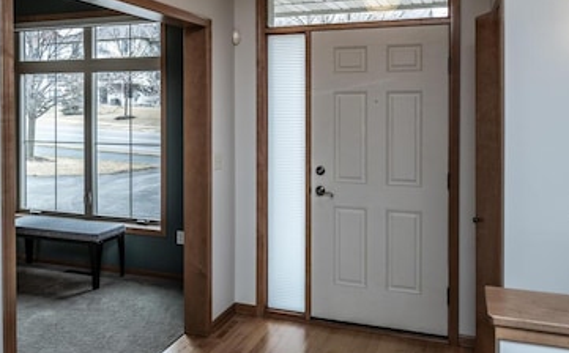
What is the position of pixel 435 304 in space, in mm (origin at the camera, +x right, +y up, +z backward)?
(990, -831, -3526)

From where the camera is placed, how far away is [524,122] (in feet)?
7.52

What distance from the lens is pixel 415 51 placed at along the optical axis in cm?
338

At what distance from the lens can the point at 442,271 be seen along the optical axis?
3.48 meters

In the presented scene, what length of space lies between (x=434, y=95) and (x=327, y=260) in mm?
1357

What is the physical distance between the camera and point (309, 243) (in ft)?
12.4

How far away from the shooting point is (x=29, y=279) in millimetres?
4676

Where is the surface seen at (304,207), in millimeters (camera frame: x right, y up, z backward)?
(146, -212, -3781)

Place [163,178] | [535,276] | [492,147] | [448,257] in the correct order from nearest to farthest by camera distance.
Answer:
[535,276] → [492,147] → [448,257] → [163,178]

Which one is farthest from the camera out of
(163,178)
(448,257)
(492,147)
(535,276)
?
(163,178)

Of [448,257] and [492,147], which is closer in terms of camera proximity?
[492,147]

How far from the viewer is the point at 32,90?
5.09 meters

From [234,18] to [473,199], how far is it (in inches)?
82.0

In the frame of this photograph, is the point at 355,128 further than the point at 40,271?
No

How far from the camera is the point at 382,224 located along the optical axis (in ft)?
11.8

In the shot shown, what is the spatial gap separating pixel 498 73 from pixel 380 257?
5.04 ft

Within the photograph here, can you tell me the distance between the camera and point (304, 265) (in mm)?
3826

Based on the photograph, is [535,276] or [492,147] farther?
[492,147]

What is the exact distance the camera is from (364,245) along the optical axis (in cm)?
365

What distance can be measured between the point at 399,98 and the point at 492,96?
78 centimetres

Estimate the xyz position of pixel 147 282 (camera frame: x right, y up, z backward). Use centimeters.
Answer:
(-120, -92, -466)

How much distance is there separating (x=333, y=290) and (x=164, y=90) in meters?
2.24

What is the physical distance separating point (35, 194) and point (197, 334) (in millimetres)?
2646
